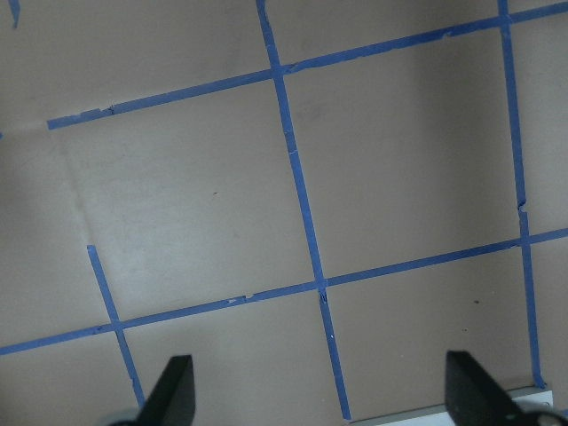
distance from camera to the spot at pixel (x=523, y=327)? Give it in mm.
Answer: 494 mm
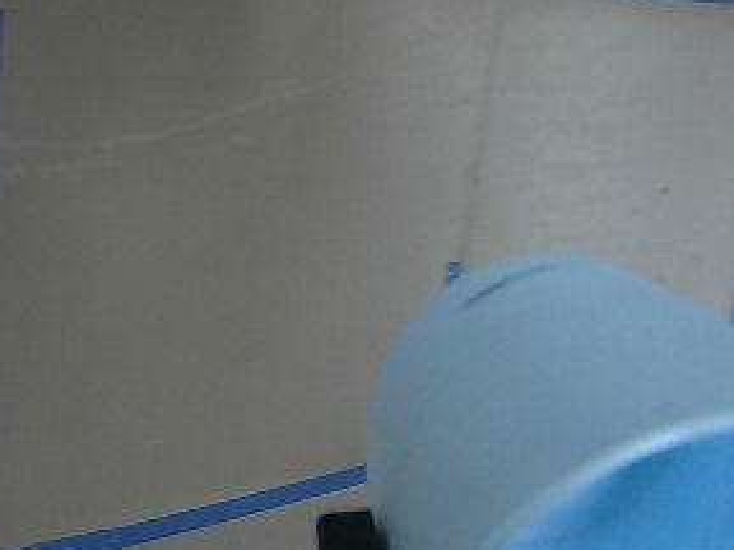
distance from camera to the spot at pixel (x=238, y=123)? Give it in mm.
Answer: 475 mm
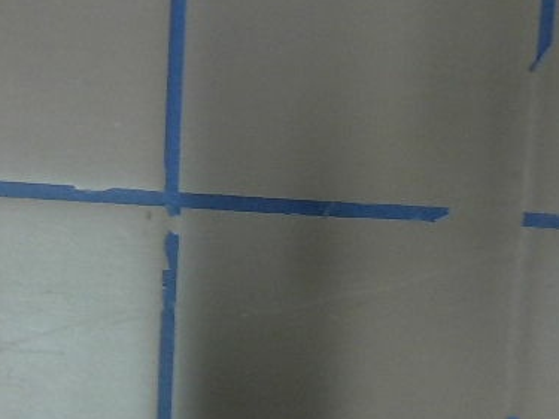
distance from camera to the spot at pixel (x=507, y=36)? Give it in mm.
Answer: 477 mm
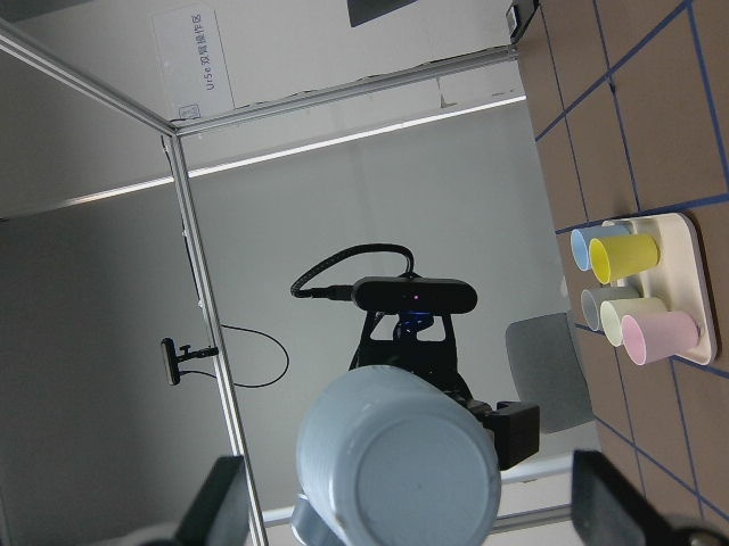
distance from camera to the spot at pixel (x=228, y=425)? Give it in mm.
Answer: 1355 mm
